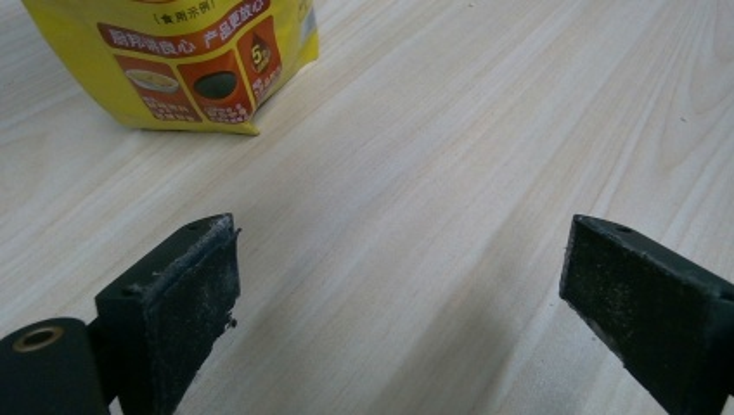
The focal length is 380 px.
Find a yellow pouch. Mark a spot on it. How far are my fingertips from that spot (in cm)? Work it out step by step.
Where the fingertips would meet: pixel (399, 232), depth ~ 11.4 cm
Yellow pouch: pixel (179, 63), depth ~ 10.1 cm
Forward = object depth - fingertip depth = 10.1 - 11.4 = -1.3 cm
Right of the fingertips ~ -6.0 cm
Down from the fingertips ~ -4.7 cm
Distance = sqrt(forward**2 + right**2 + down**2) = sqrt((-1.3)**2 + (-6.0)**2 + (-4.7)**2) = 7.7 cm
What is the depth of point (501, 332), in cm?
11.2
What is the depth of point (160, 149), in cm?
13.6
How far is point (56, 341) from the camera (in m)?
0.053
